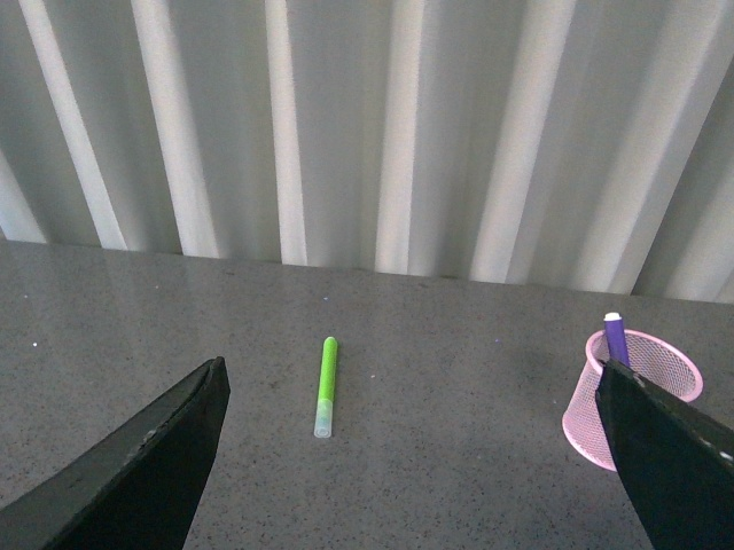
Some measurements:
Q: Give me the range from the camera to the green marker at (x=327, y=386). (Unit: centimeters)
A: 46.9cm
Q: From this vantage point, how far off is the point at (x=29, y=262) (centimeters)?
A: 68.0cm
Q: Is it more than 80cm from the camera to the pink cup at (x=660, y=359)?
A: no
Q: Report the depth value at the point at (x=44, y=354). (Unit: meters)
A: 0.506m
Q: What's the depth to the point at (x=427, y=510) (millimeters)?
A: 368mm
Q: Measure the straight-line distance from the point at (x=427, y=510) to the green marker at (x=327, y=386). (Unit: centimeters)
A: 15.6cm
